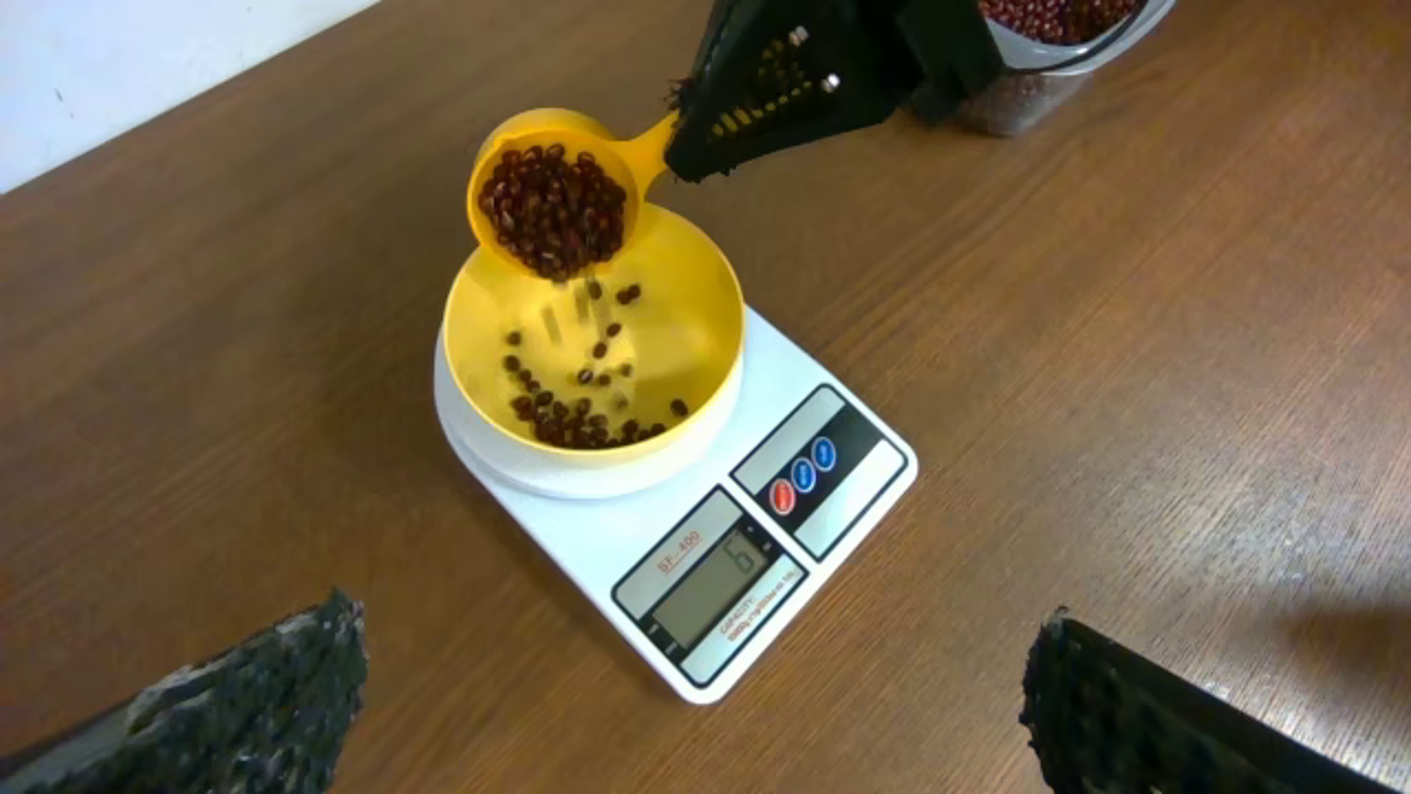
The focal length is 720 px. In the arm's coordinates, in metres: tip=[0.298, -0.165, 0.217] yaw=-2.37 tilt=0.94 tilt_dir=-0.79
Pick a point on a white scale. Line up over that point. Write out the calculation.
White scale: at (702, 554)
Where the gripper would land: (706, 733)
Offset right in the image ~ -0.002 m
Offset up in the image ~ 0.069 m
Image right, in the arm's axes = (cos(yaw), sin(yaw)) = (cos(-2.37), sin(-2.37)) = (-0.717, -0.697)
Image up, in the arm's axes = (-sin(yaw), cos(yaw)) = (0.697, -0.717)
Move = offset right * image right + offset up * image up = -0.002 * (-0.717, -0.697) + 0.069 * (0.697, -0.717) = (0.050, -0.048) m
Goal = tip + move = (0.298, -0.165) + (0.050, -0.048) = (0.348, -0.213) m
Length of the move = sqrt(0.050**2 + (-0.048)**2) = 0.069 m
Lined up before the move (within 0.02 m)? 0.069 >= 0.02, so no
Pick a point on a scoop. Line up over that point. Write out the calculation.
Scoop: at (552, 124)
Where the gripper would land: (706, 733)
Offset right in the image ~ -0.057 m
Offset up in the image ~ 0.188 m
Image right, in the arm's axes = (cos(yaw), sin(yaw)) = (cos(-2.37), sin(-2.37)) = (-0.717, -0.697)
Image up, in the arm's axes = (-sin(yaw), cos(yaw)) = (0.697, -0.717)
Move = offset right * image right + offset up * image up = -0.057 * (-0.717, -0.697) + 0.188 * (0.697, -0.717) = (0.172, -0.095) m
Goal = tip + move = (0.298, -0.165) + (0.172, -0.095) = (0.470, -0.260) m
Length of the move = sqrt(0.172**2 + (-0.095)**2) = 0.196 m
Lined up before the move (within 0.02 m)? 0.196 >= 0.02, so no
